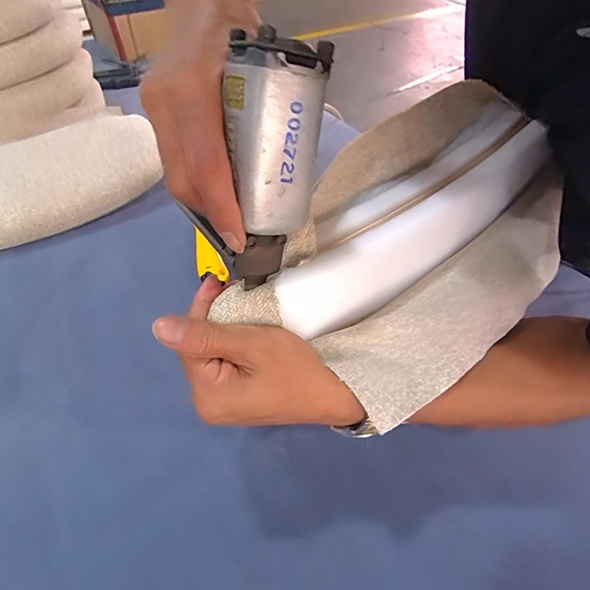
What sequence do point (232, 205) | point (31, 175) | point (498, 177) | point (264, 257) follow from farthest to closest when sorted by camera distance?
point (31, 175)
point (498, 177)
point (264, 257)
point (232, 205)

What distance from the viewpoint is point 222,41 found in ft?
0.600

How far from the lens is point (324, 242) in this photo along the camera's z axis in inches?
9.98

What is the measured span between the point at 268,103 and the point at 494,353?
23.4 centimetres

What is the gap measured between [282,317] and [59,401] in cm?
29.7

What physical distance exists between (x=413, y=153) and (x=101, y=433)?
39.6 centimetres

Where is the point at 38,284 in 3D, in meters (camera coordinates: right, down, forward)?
(-0.342, -0.014, 0.475)

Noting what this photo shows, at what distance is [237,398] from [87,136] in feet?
1.804

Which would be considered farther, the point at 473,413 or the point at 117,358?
the point at 117,358

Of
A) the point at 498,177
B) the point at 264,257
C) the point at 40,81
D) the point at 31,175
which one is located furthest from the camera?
the point at 40,81

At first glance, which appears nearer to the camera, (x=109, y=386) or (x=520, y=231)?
(x=520, y=231)

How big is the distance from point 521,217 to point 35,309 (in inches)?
21.88

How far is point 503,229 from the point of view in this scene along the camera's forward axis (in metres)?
0.313

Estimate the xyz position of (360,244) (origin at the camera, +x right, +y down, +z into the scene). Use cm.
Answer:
(4.3, -3.3, 23.7)

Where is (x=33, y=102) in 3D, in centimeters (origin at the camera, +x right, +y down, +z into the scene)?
(-41.6, -30.7, 56.6)

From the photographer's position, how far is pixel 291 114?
16.7 centimetres

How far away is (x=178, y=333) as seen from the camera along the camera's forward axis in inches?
8.37

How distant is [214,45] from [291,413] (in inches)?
8.32

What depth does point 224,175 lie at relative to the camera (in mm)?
177

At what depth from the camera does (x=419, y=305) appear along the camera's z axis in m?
0.266

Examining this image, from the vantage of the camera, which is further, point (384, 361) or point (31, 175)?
point (31, 175)

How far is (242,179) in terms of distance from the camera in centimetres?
18.1

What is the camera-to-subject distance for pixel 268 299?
0.739 feet
